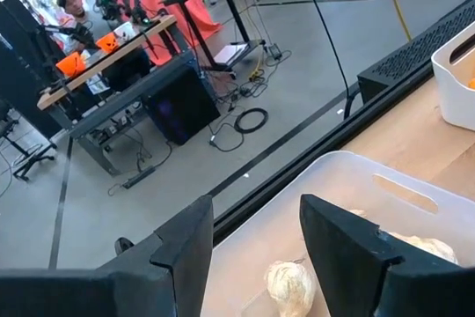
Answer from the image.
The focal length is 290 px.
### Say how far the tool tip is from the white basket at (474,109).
roughly 309 mm

